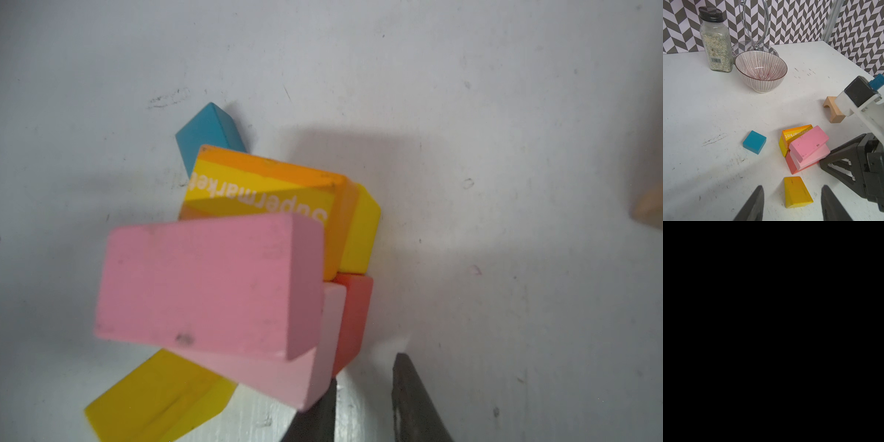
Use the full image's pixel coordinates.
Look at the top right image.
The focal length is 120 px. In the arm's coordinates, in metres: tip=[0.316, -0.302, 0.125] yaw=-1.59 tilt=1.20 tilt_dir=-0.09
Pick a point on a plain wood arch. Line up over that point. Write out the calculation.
Plain wood arch: pixel (834, 112)
Spot straight below the gripper: (775, 213)
Offset right in the picture ≈ 0.122 m
Offset up in the picture ≈ 0.181 m
Picture right, in the arm's axes = (cos(yaw), sin(yaw)) = (cos(-1.59), sin(-1.59)) = (-0.019, -1.000)
Picture up, in the arm's axes = (-sin(yaw), cos(yaw)) = (1.000, -0.019)
Move = offset right × picture right + offset up × picture up = 0.122 × (-0.019, -1.000) + 0.181 × (1.000, -0.019) = (0.179, -0.125) m
Goal = tip + move = (0.316, -0.302) + (0.179, -0.125) = (0.495, -0.427) m
Length of the move = √(0.179² + (-0.125)²) = 0.218 m
Already lined up (within 0.02 m)? 0.218 ≥ 0.02, so no
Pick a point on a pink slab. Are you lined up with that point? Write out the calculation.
Pink slab: pixel (809, 142)
Spot straight below the gripper: (775, 213)
Offset right in the picture ≈ 0.040 m
Offset up in the picture ≈ 0.077 m
Picture right, in the arm's axes = (cos(yaw), sin(yaw)) = (cos(-1.59), sin(-1.59)) = (-0.019, -1.000)
Picture up, in the arm's axes = (-sin(yaw), cos(yaw)) = (1.000, -0.019)
Move = offset right × picture right + offset up × picture up = 0.040 × (-0.019, -1.000) + 0.077 × (1.000, -0.019) = (0.076, -0.041) m
Goal = tip + move = (0.316, -0.302) + (0.076, -0.041) = (0.392, -0.343) m
Length of the move = √(0.076² + (-0.041)²) = 0.086 m
Lined up (within 0.02 m)? 0.086 ≥ 0.02, so no
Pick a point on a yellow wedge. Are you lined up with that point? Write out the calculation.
Yellow wedge: pixel (796, 191)
Spot straight below the gripper: (775, 213)
Offset right in the picture ≈ 0.025 m
Offset up in the picture ≈ 0.021 m
Picture right, in the arm's axes = (cos(yaw), sin(yaw)) = (cos(-1.59), sin(-1.59)) = (-0.019, -1.000)
Picture up, in the arm's axes = (-sin(yaw), cos(yaw)) = (1.000, -0.019)
Move = offset right × picture right + offset up × picture up = 0.025 × (-0.019, -1.000) + 0.021 × (1.000, -0.019) = (0.021, -0.025) m
Goal = tip + move = (0.316, -0.302) + (0.021, -0.025) = (0.337, -0.327) m
Length of the move = √(0.021² + (-0.025)²) = 0.033 m
Lined up (within 0.02 m)? 0.033 ≥ 0.02, so no
